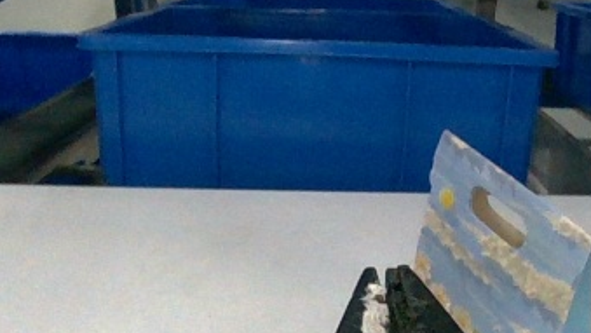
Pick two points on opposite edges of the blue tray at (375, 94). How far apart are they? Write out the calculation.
Real span ≈ 44.4 cm
Opposite edges: (98, 94), (537, 94)
Apparent span = 537 − 98 = 439 px
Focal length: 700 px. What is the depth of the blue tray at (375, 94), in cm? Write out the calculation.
Distance from the camera = focal length × real span ÷ apparent span = 700 × 44.4 ÷ 439 = 70.8 cm
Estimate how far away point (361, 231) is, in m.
0.606
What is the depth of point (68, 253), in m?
0.574
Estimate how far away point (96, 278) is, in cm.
54.7
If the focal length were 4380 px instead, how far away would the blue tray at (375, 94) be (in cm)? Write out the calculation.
Distance from the camera = focal length × real span ÷ apparent span = 4380 × 44.4 ÷ 439 = 443.0 cm
